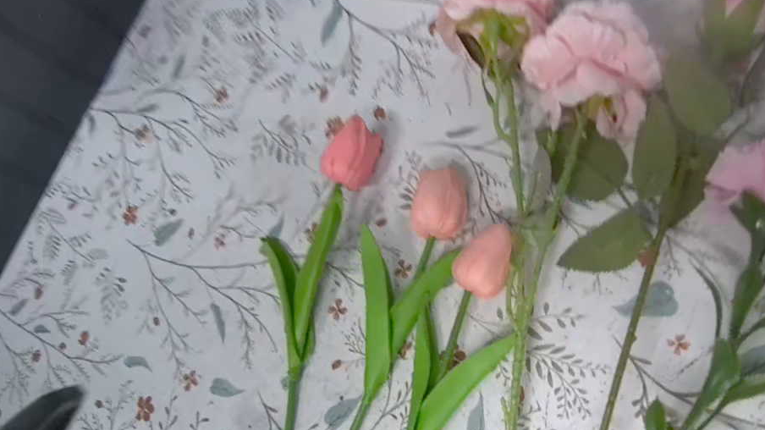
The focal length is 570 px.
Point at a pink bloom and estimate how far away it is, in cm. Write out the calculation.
Location: (594, 57)
Opposite edges: (561, 13), (634, 131)
Span in pixels = sqrt((634 - 561)^2 + (131 - 13)^2) = 139 px
Real span ≈ 7.4 cm
Distance = focal length * real span / span in pixels = 570 * 7.4 / 139 = 30.3 cm
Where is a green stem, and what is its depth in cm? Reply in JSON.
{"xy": [362, 410], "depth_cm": 36.6}
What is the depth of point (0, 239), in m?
0.571
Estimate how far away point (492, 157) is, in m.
0.384
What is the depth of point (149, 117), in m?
0.520
